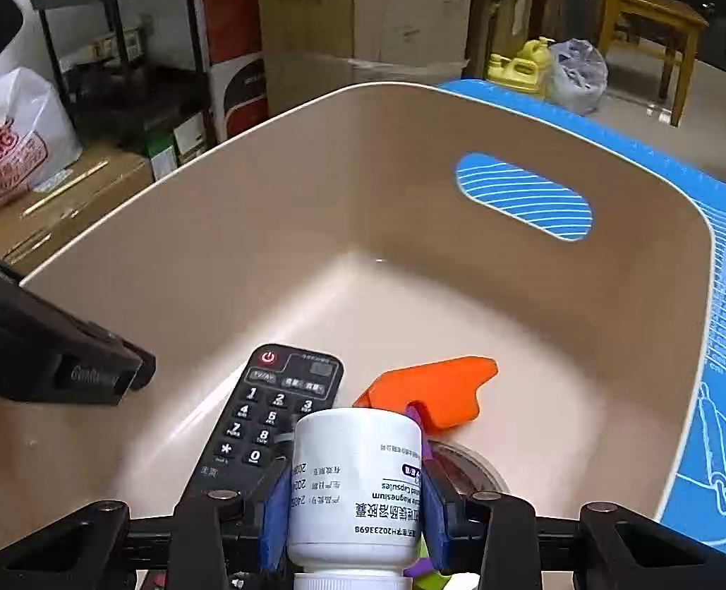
1. Say whether the black remote at pixel (260, 416) is located less than 0.45 m from the camera that shot this. True or false?
True.
2. Given 0.2 m, is the white pill bottle at pixel (356, 478) nearer the camera than that? True or false?
True.
3. How far does the camera sit from the beige plastic bin at pixel (691, 308) in m?
0.173 m.
4. How far is pixel (603, 412) from me, looking through this camera in m?
0.250 m.
5. Looking at this photo, what's the depth of pixel (90, 105) in m?
0.922 m.
6. Tell me how far into the scene pixel (267, 51) sits, measured from the camera. In m, please.
0.971 m.
